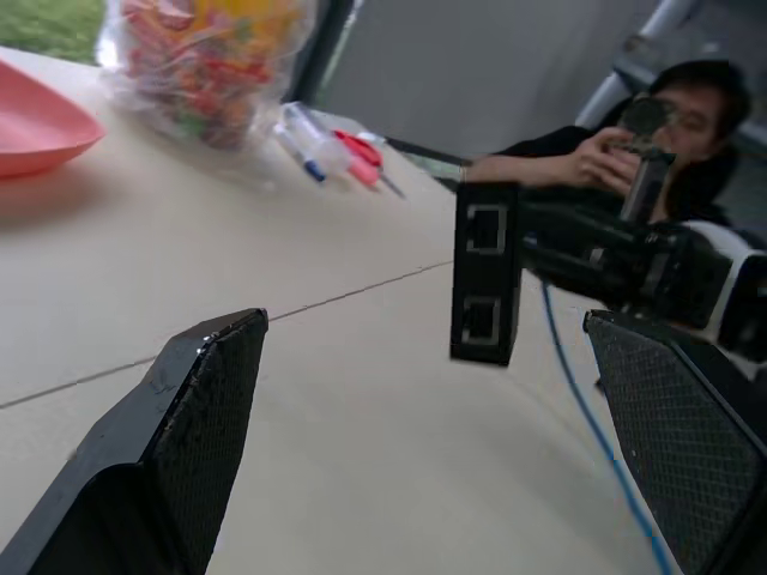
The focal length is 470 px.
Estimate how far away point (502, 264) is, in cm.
15.3
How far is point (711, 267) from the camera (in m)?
0.216
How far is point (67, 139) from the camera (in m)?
0.323
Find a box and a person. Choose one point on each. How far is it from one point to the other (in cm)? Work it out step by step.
Box: pixel (485, 273), depth ≈ 15.4 cm
Person: pixel (700, 106), depth ≈ 94.3 cm
Offset across the image ≈ 71.0 cm
Depth offset = 94.3 − 15.4 = 78.9 cm
Straight-line distance = √(offset across the image² + depth offset²) = √(71.0² + 78.9²) = 106.1 cm
